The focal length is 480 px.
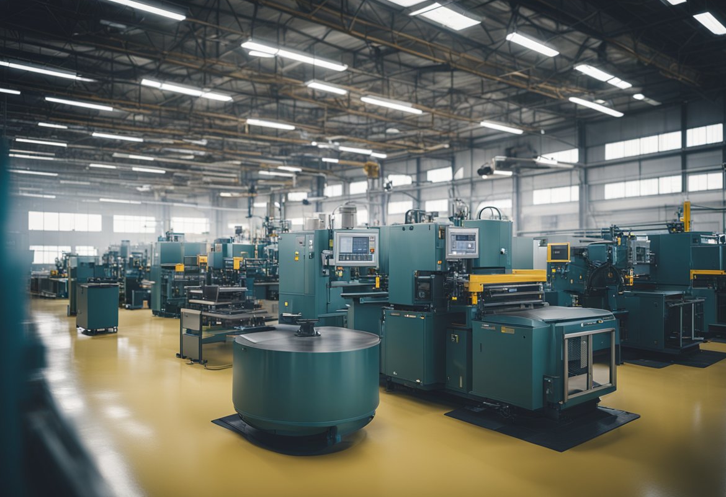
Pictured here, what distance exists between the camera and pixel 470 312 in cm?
484

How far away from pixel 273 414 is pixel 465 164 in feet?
51.3

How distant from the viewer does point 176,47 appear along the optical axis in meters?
10.3

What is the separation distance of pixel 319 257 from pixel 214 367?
221 cm

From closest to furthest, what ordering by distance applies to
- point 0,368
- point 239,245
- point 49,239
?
1. point 0,368
2. point 239,245
3. point 49,239

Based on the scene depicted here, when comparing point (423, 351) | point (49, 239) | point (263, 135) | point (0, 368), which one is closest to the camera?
point (0, 368)

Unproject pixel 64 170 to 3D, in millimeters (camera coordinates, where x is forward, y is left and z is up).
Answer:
(20735, 12838, 3366)

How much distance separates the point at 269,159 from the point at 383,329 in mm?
12636

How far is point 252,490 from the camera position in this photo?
3193 mm

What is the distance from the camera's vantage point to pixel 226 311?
22.7ft

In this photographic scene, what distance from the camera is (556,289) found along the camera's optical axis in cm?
814

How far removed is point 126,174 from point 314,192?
28.7 ft

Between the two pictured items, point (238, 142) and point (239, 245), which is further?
point (238, 142)

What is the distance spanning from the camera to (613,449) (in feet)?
12.8

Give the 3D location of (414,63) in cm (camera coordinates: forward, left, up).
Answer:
(1183, -128, 457)

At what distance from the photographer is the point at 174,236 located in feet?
43.4

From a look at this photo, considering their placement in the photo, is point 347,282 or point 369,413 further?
point 347,282

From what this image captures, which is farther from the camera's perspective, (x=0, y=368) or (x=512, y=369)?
(x=512, y=369)

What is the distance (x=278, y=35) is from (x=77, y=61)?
575 centimetres

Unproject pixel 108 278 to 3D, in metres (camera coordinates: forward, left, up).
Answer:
(10.83, 5.74, -0.67)

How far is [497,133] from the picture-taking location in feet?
55.8

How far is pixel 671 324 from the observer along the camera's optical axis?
7415 millimetres

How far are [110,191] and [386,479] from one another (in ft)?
82.7
